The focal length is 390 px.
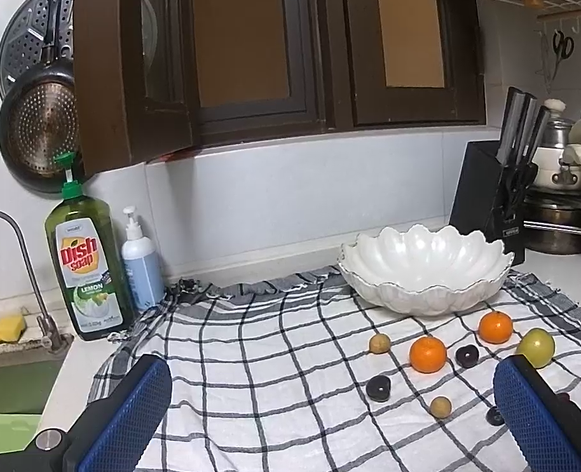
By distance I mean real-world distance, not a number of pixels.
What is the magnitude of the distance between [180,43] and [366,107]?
40.1 centimetres

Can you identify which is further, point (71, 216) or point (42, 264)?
point (42, 264)

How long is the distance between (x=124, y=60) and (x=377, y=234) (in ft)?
1.761

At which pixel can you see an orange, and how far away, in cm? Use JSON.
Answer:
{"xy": [428, 354], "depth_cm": 41.1}

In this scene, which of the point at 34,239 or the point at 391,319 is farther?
the point at 34,239

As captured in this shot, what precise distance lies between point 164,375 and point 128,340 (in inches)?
19.29

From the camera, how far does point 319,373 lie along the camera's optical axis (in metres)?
0.449

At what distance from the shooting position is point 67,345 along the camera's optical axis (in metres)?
0.578

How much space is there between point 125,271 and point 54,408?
0.865 feet

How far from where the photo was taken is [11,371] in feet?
1.759

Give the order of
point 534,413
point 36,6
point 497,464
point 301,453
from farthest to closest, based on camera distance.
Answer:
1. point 36,6
2. point 301,453
3. point 497,464
4. point 534,413

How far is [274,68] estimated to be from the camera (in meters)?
0.798

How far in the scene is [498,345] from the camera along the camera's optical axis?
437 mm

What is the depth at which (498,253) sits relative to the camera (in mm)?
591

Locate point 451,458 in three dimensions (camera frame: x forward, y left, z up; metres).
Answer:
(0.289, -0.140, -0.201)

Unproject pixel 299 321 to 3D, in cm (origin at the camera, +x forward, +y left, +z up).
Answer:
(57.5, -1.3, -12.8)

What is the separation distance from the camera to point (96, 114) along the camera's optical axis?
1.173ft

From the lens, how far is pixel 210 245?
2.324ft
